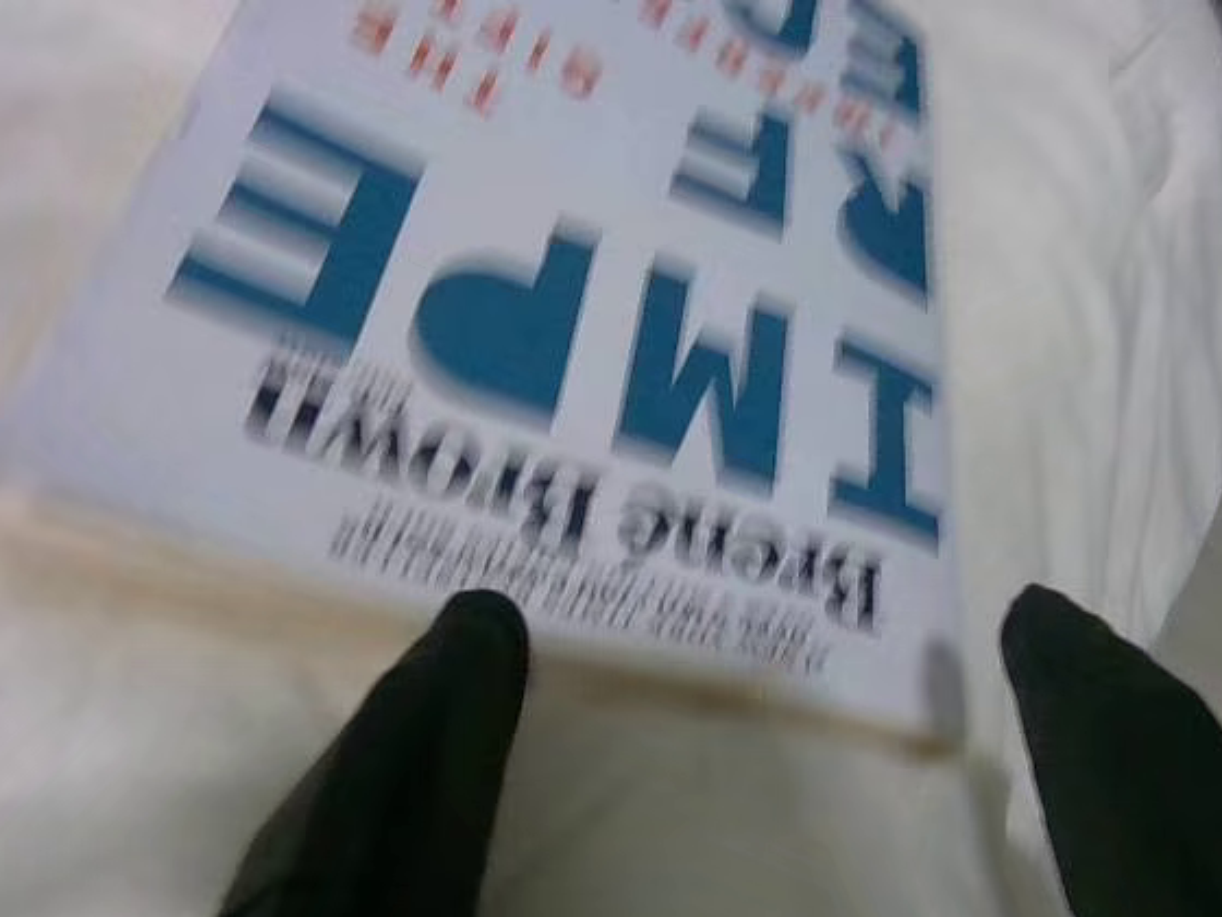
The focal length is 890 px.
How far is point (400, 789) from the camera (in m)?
0.07
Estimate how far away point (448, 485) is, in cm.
11.8
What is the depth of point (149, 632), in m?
0.10
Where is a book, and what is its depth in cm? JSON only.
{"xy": [531, 300], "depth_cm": 13.2}
